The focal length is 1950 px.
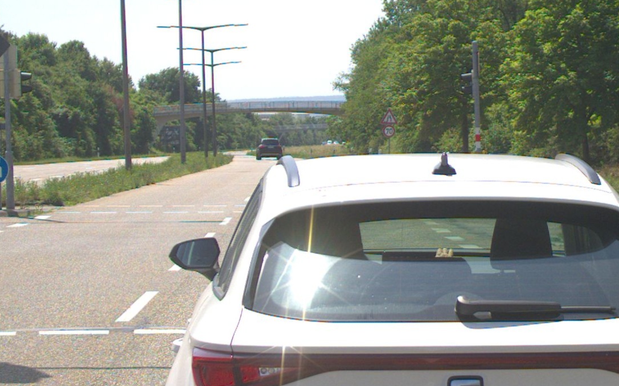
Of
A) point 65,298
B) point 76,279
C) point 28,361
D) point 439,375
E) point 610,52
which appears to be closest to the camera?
point 439,375

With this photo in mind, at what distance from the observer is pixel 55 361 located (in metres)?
13.3

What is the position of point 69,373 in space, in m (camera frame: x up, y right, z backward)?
(-1.15, -1.53, -12.54)

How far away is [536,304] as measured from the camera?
17.4 ft

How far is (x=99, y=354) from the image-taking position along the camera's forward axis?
13.8 meters

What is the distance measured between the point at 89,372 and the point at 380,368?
7.78 m

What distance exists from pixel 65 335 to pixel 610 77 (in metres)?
48.8

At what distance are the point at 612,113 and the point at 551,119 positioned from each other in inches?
111

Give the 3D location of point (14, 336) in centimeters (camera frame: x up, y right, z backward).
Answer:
(-109, -223, -1487)

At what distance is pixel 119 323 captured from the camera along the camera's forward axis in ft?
52.3

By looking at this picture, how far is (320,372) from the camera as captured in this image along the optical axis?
4998 mm

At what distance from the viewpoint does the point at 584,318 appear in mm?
5074

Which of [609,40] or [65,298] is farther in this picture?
[609,40]

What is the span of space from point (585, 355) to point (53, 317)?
11.7m

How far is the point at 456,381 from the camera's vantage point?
16.2 ft

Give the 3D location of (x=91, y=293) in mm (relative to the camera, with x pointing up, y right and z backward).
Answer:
(-965, -2110, -18960)

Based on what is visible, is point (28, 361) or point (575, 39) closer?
point (28, 361)

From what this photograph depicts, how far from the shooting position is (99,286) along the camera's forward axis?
64.8 ft

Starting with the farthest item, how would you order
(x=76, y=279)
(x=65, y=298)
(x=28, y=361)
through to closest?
(x=76, y=279) > (x=65, y=298) > (x=28, y=361)

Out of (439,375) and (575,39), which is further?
(575,39)

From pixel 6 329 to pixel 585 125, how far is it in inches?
1905

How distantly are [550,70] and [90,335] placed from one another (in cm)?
4903

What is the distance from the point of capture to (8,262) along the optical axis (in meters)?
23.6
